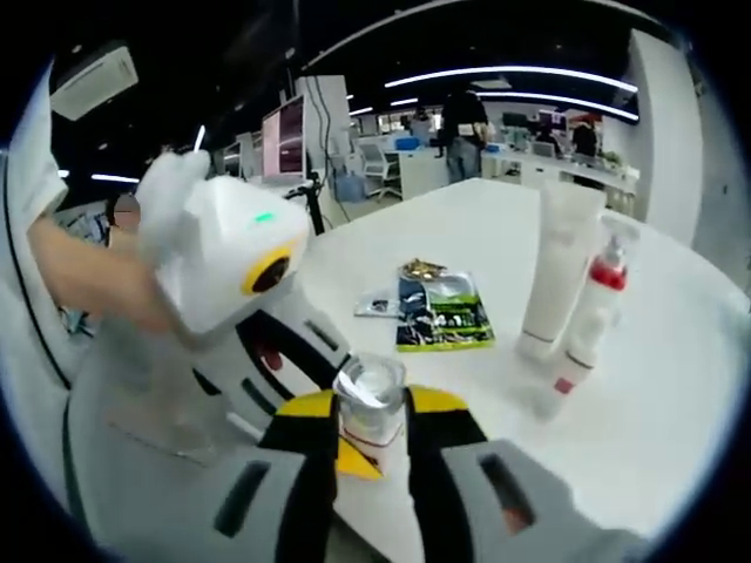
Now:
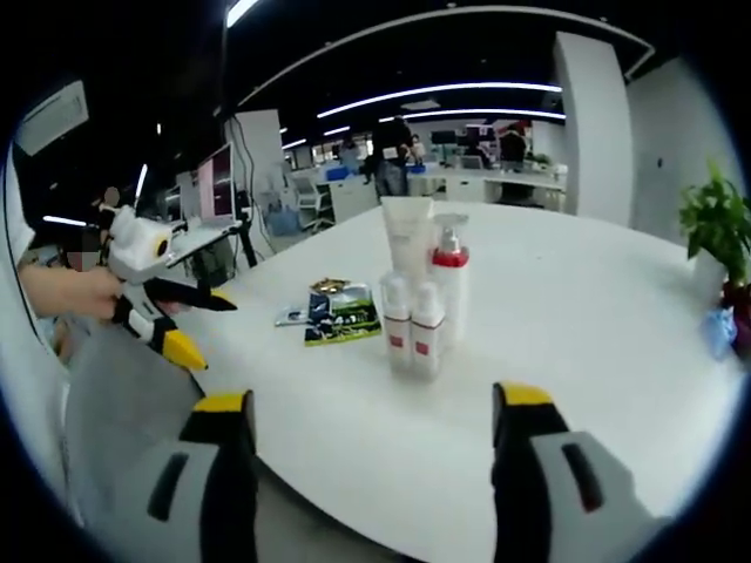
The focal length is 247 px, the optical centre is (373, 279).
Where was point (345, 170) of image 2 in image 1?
[416, 141]
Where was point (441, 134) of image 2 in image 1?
[512, 116]
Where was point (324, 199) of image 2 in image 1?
[392, 169]
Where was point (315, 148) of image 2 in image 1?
[381, 117]
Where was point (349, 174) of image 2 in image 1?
[419, 145]
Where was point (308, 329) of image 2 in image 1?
[399, 326]
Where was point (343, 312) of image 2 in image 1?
[444, 310]
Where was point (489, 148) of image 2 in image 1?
[560, 137]
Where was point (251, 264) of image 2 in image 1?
[318, 230]
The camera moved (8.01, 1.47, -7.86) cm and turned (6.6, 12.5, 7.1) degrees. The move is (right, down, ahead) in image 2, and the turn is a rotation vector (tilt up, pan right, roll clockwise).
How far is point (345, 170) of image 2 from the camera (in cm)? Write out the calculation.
In image 1: (416, 141)
Lens distortion: too large to triangulate
Estimated depth: about 311.4 cm
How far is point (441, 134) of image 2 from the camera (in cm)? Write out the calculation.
In image 1: (512, 116)
Lens distortion: too large to triangulate
Estimated depth: about 469.3 cm
